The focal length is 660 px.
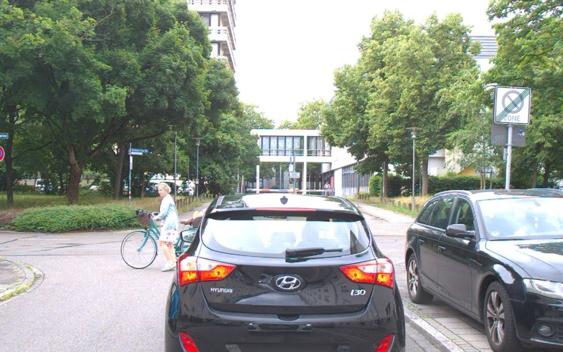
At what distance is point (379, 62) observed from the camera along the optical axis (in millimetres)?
49407

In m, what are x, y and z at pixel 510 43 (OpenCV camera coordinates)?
(9.68, -5.33, 28.21)

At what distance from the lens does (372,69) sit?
50285 mm

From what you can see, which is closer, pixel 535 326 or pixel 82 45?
pixel 535 326

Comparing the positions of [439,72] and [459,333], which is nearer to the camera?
[459,333]

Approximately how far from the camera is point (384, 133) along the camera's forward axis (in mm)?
43734

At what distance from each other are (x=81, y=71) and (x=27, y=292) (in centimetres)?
1768

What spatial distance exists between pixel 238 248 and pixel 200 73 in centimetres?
2657

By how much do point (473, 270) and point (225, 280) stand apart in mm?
3210

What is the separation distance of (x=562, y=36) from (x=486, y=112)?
938 centimetres

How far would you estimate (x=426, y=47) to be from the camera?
43388mm

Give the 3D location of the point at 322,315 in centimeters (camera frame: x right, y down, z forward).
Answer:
(28, 90, 443)

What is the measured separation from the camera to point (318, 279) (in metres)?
4.39

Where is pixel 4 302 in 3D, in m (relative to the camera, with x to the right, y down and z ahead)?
(-3.95, 1.72, 9.29)

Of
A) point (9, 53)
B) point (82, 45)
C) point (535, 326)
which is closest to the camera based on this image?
point (535, 326)

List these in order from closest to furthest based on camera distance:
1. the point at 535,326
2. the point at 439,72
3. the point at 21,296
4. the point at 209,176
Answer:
the point at 535,326, the point at 21,296, the point at 439,72, the point at 209,176

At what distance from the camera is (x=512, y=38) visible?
85.0ft

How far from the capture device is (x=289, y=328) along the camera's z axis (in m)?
4.36

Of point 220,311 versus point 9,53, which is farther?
point 9,53

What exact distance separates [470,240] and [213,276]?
303 cm

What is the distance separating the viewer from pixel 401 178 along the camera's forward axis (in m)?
55.7

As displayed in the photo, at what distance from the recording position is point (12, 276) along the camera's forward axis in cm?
1194

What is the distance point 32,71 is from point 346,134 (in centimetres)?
2520
